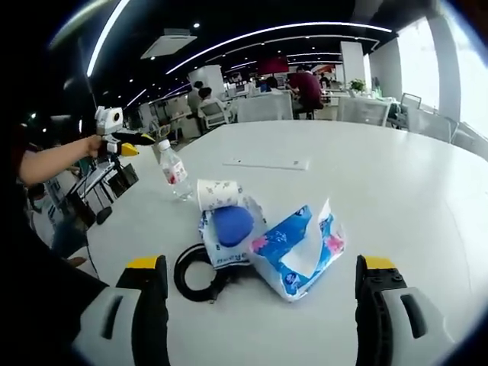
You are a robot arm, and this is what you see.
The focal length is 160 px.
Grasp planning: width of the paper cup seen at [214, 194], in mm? 57 mm
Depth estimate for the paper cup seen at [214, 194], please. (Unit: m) 0.325 m
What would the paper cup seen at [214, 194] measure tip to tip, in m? 0.086 m
